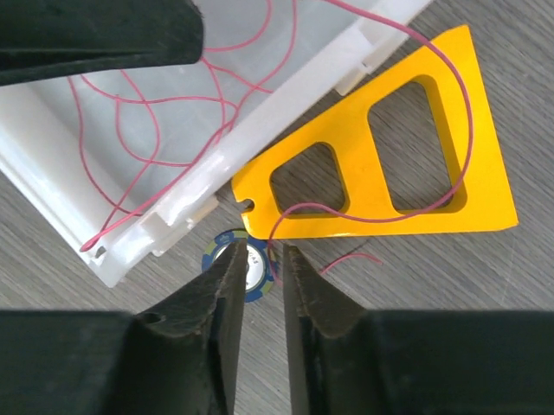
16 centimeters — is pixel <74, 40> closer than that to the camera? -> Yep.
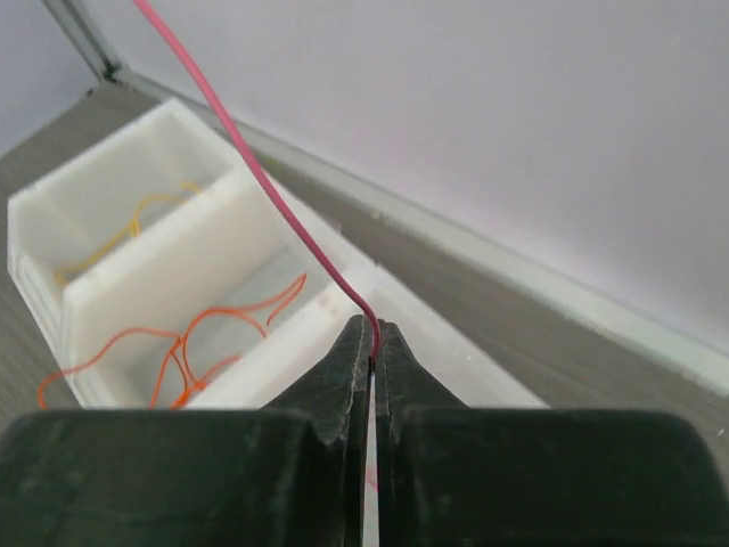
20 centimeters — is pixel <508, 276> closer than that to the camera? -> Nope.
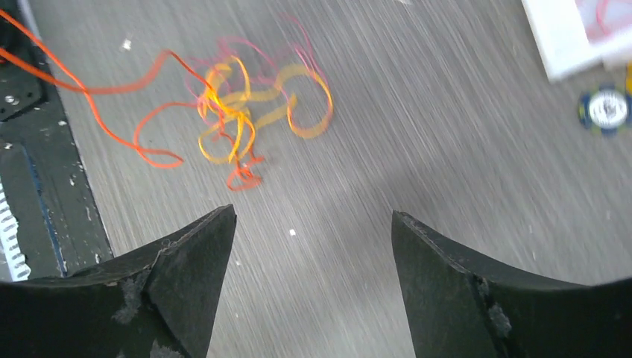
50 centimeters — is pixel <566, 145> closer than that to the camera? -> Yep.
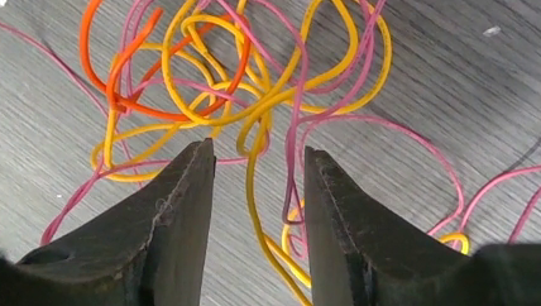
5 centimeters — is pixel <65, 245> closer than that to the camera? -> Nope.
